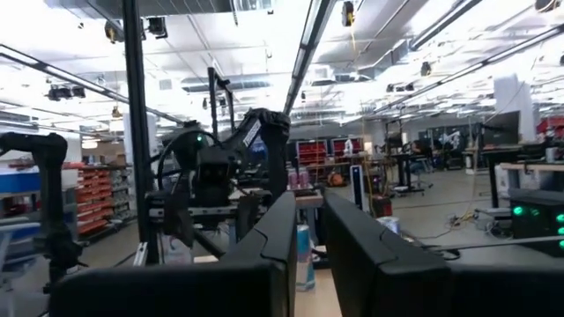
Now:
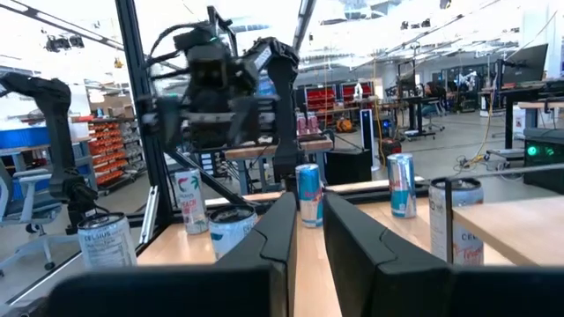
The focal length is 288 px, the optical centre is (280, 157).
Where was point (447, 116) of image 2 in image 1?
[434, 173]
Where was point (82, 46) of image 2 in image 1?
[83, 96]
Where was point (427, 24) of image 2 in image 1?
[411, 88]
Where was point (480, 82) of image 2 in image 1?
[464, 141]
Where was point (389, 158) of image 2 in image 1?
[378, 219]
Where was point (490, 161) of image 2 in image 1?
[479, 220]
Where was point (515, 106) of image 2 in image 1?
[497, 167]
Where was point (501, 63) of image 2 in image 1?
[481, 126]
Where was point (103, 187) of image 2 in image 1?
[84, 237]
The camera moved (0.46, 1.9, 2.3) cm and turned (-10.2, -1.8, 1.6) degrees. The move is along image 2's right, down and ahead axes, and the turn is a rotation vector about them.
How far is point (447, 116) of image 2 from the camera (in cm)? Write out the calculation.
Match in image 1: (434, 173)
Lens distortion: small
With the camera's turn undone = (434, 173) rotated by (10.2, 1.8, -1.6) degrees = (447, 117)
Shift in y = 117 - 116 = 1 px, too small to triangulate
Depth by eye ~ 534.3 cm
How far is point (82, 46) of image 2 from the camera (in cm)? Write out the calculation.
Match in image 1: (83, 96)
Lens distortion: small
With the camera's turn undone = (83, 96) rotated by (10.2, 1.8, -1.6) degrees = (84, 47)
Shift in x = 84 - 82 = 2 px, too small to triangulate
Depth by eye ~ 447.0 cm
